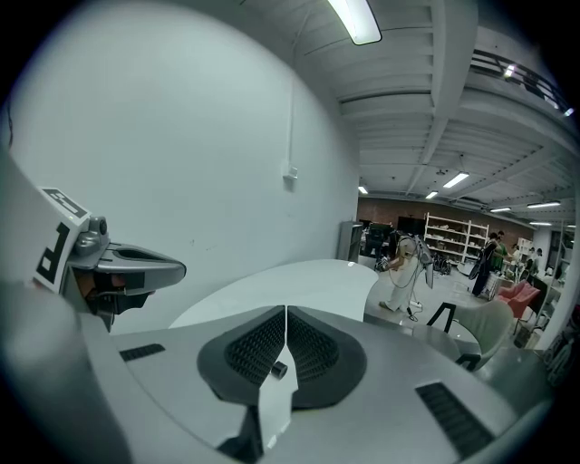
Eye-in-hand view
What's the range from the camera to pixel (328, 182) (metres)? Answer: Approximately 1.23 metres.
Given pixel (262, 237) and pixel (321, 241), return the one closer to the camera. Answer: Pixel (262, 237).
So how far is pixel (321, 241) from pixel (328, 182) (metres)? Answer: Approximately 0.57 metres.
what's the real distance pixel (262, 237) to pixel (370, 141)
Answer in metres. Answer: Approximately 2.83 metres.
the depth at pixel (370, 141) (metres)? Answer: Approximately 2.05 metres.
